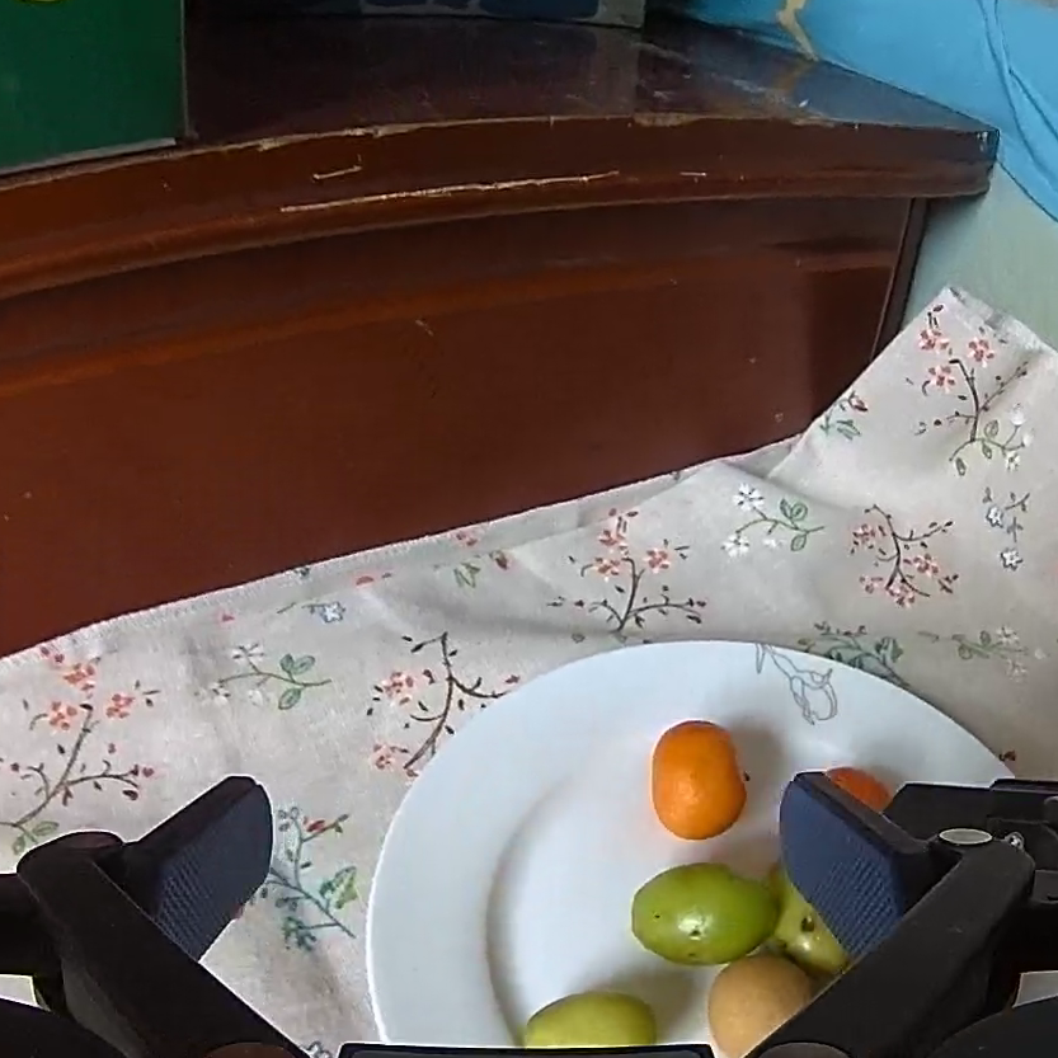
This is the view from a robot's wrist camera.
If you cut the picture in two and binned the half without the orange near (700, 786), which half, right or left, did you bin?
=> left
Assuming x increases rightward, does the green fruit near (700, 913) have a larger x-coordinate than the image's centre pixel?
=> yes
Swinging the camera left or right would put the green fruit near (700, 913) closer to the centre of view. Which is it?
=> right
